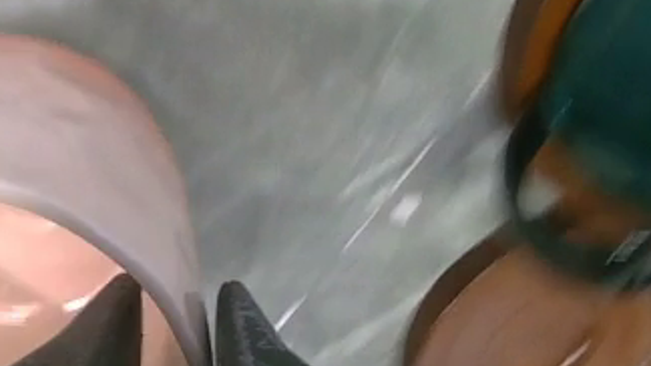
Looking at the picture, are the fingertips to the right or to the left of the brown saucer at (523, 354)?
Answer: left
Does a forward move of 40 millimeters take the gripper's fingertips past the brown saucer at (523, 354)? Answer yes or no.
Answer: no
